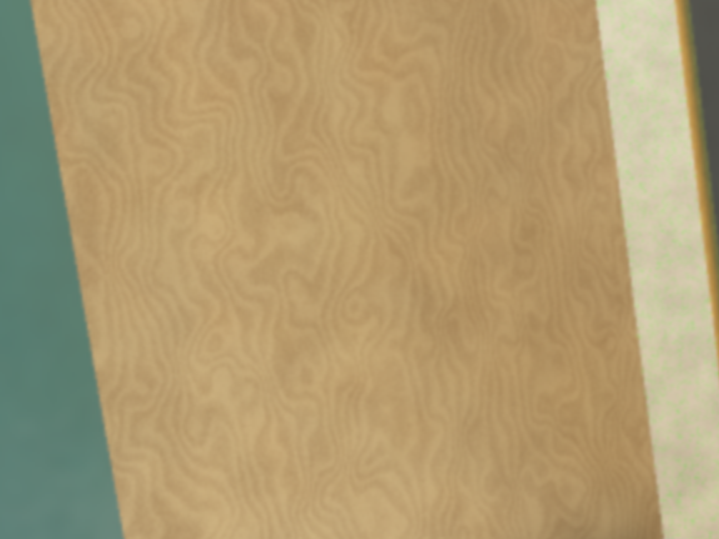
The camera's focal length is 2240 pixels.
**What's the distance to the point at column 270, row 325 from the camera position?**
100 cm.

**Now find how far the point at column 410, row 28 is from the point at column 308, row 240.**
12 cm.

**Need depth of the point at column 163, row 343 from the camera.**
95 cm.

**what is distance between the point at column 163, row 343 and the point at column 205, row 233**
5 cm.

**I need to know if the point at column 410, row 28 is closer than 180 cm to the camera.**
Yes.

